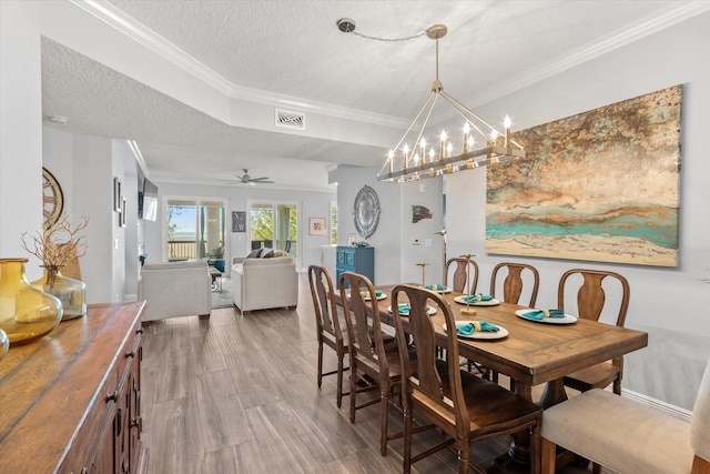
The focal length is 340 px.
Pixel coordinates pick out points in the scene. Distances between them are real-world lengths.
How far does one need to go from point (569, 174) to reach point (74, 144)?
17.2 ft

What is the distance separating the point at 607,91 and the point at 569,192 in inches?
32.4

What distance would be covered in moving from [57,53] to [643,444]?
3581mm

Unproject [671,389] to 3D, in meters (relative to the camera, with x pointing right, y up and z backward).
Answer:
(2.23, -1.07, -2.41)

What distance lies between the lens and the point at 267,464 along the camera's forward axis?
75.5 inches

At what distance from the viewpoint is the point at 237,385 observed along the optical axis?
287 cm

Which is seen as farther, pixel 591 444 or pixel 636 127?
pixel 636 127

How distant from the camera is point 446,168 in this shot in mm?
2479

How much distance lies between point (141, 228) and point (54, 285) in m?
7.19

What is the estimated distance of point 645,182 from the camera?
2.48 meters

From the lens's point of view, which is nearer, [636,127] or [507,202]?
[636,127]

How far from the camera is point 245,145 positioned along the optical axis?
421cm

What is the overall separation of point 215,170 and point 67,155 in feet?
13.7

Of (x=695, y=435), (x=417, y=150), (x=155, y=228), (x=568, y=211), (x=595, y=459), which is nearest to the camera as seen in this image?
(x=695, y=435)

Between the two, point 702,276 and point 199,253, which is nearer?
point 702,276

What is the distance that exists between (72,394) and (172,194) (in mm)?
9674

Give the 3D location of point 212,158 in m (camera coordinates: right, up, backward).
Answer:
(-2.81, 1.56, -6.76)

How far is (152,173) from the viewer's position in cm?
846

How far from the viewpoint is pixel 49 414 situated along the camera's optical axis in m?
0.74

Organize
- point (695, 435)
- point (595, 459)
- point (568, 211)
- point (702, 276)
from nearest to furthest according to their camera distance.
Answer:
point (695, 435) < point (595, 459) < point (702, 276) < point (568, 211)

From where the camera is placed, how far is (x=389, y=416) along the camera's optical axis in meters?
2.40

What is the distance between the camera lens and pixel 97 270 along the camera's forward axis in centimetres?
407

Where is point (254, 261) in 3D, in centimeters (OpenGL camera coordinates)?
(-152, -37, -519)
